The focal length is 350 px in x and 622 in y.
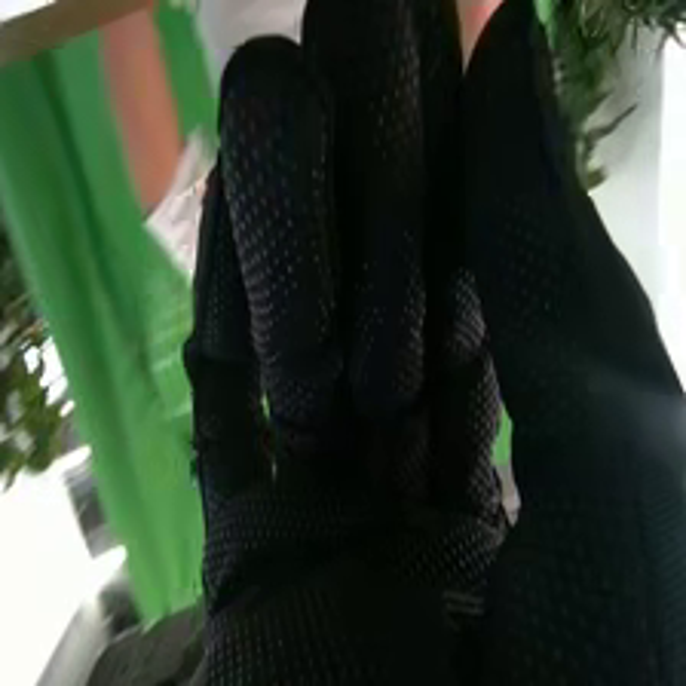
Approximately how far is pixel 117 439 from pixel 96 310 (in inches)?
11.16

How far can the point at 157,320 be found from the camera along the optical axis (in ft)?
4.234

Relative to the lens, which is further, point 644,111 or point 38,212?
point 644,111

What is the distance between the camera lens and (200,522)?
4.648 ft

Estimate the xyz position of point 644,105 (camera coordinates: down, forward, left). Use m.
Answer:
(-0.755, 1.958, -1.702)

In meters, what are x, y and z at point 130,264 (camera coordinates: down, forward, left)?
(-0.154, 1.244, 0.783)

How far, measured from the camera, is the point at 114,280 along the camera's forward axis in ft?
4.045

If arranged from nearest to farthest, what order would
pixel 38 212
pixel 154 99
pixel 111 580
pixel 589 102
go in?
pixel 154 99 < pixel 38 212 < pixel 589 102 < pixel 111 580

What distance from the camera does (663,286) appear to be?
6.723 ft

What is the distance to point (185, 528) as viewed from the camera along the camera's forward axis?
4.626 feet

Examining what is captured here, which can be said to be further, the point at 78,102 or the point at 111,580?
the point at 111,580

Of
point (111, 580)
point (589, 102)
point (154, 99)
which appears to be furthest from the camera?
point (111, 580)

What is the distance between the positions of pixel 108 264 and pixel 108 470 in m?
0.443

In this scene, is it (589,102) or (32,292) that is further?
(589,102)

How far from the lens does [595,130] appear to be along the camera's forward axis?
77.48 inches

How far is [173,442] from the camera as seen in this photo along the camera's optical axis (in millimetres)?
1357

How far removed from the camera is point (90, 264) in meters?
1.202

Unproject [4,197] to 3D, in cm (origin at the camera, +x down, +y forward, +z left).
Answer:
(-25.0, 106.8, 106.1)

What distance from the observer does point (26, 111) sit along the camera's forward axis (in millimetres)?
1077

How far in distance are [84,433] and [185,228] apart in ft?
3.368

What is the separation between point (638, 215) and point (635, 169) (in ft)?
0.498

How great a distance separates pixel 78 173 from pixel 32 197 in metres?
0.132

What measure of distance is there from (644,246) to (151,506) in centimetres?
271.6
